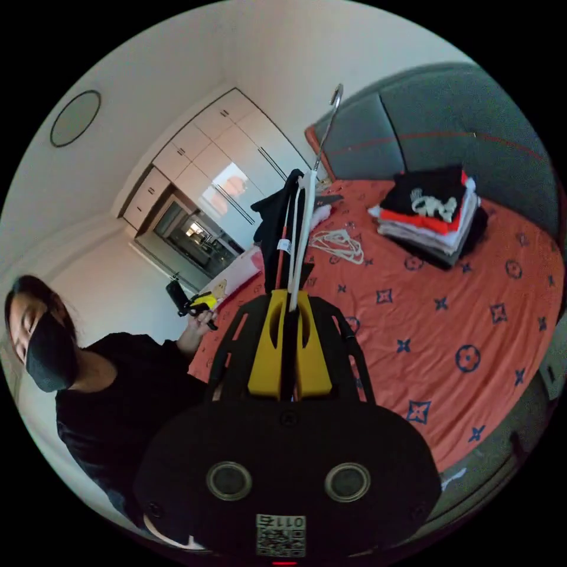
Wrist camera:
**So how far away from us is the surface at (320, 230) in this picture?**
108.0 centimetres

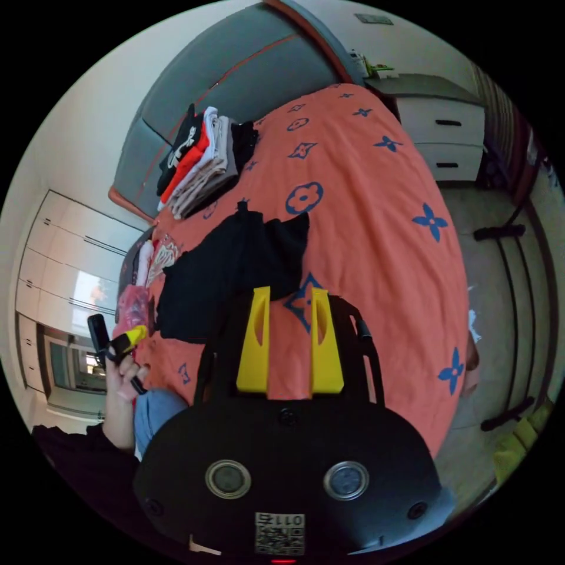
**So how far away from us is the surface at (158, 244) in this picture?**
93.6 centimetres

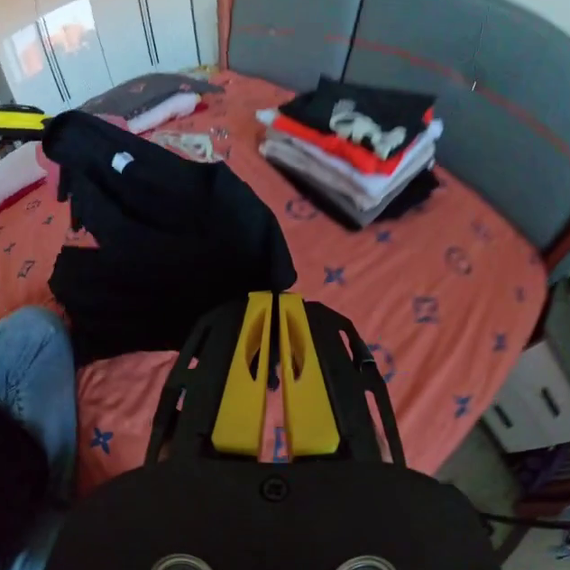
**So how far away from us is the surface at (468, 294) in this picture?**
47.8 centimetres

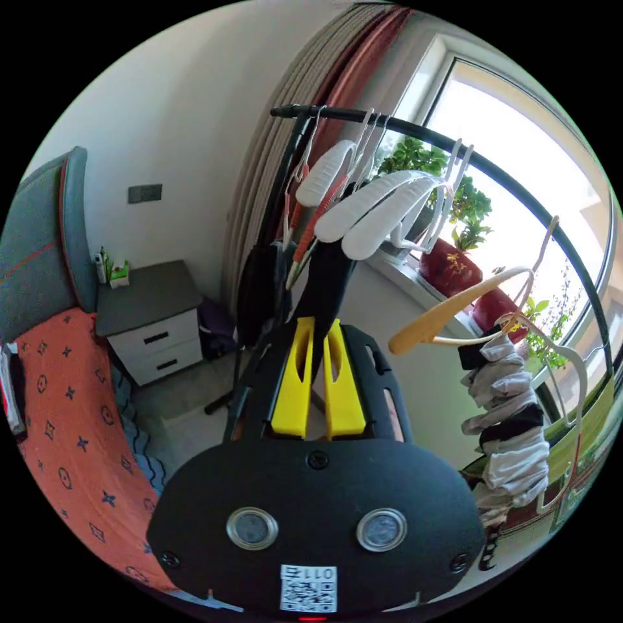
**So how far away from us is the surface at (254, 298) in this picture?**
52.3 centimetres

